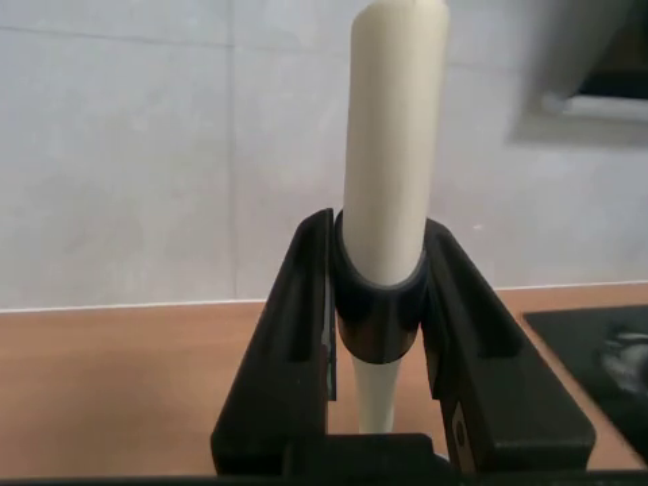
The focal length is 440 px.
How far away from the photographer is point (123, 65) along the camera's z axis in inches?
20.91

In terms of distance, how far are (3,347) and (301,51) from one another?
54.3 centimetres

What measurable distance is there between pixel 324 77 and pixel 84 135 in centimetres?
32.1

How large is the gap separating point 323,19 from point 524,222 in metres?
0.518

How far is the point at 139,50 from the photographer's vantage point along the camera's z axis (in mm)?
527

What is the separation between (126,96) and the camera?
0.551m

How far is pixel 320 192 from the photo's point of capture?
0.683 m

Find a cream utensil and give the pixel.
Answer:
(390, 137)

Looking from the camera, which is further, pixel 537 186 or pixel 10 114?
pixel 537 186

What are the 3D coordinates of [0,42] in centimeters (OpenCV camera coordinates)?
(-36.1, -22.4, 49.5)

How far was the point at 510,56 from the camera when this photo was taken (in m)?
0.620

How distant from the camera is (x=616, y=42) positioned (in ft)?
1.767

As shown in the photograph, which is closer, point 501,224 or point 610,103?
point 610,103

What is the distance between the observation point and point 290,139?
626mm

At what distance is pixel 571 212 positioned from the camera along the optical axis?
0.812 m

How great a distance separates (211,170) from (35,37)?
24.6cm

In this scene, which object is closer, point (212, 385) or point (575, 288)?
point (212, 385)

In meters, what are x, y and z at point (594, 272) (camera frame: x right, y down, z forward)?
(0.568, 0.061, 0.885)
